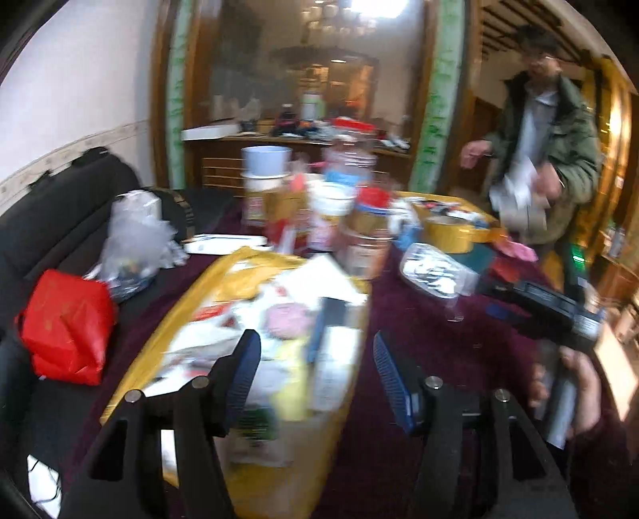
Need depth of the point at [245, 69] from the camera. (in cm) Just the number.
100.3
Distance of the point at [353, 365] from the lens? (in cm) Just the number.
24.5
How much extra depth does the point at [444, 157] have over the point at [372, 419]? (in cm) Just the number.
95.1
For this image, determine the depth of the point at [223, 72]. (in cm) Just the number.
101.0
